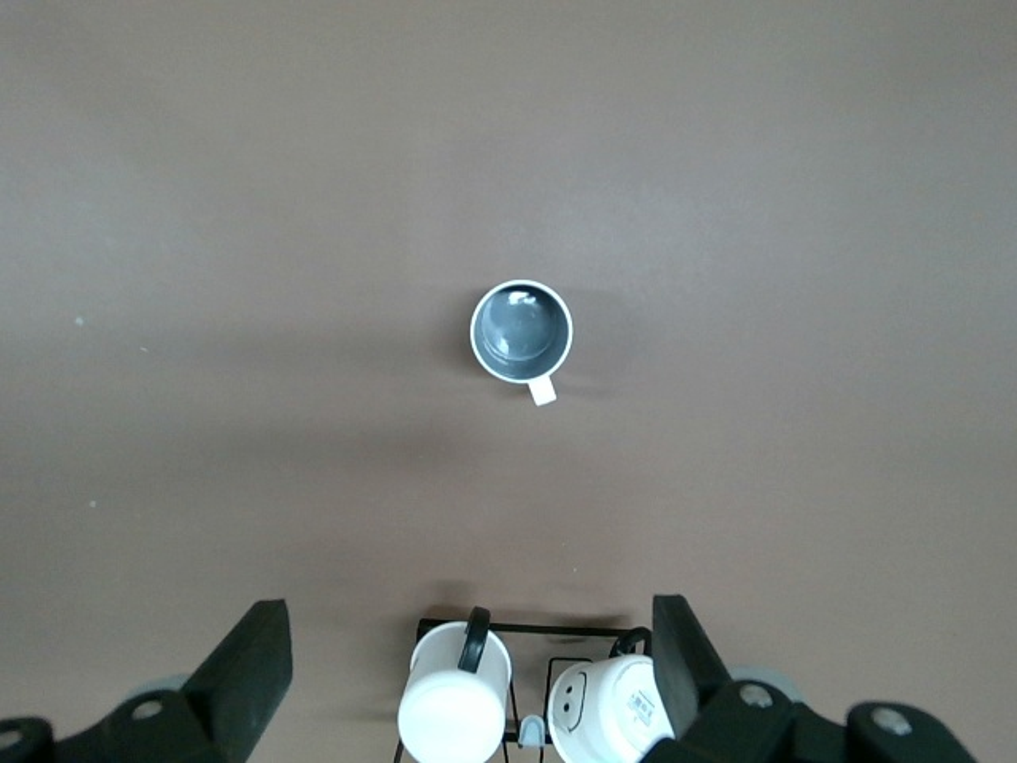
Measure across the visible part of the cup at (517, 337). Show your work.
Actual size ≈ 9.3 cm
Edge pixels: (470, 323), (568, 352)
Size in the image = √((568 − 470)² + (352 − 323)²) = 102 px
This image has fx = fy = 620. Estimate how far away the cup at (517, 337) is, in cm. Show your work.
Depth = focal length × actual size ÷ size in the image = 620 × 9.3 ÷ 102 = 56.5 cm
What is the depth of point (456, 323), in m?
0.586
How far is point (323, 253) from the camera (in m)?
0.575
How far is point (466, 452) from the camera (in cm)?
60.7
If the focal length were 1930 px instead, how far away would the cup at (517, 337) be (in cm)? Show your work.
Depth = focal length × actual size ÷ size in the image = 1930 × 9.3 ÷ 102 = 176.0 cm
